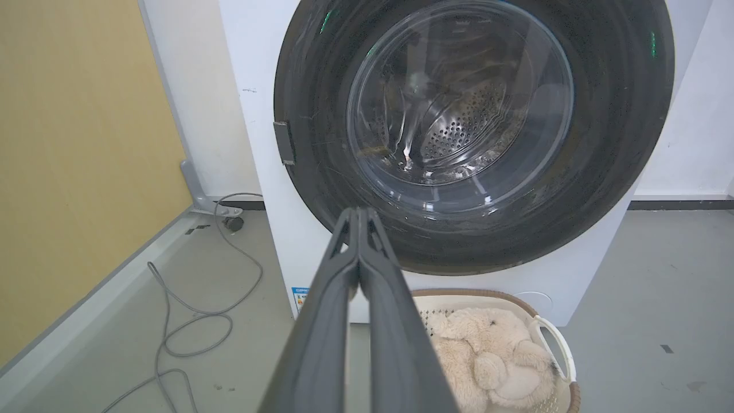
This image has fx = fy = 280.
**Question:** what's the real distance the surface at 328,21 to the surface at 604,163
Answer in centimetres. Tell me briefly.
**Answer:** roughly 40.2 cm

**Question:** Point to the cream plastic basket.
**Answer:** 566,355

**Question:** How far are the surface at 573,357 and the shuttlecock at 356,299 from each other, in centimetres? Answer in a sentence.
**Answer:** I can't spot any shuttlecock.

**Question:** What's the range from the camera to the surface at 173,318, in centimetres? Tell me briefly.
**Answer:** Somewhere near 72.9 cm.

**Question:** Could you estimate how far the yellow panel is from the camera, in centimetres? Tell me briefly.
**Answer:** Maybe 65.5 cm.

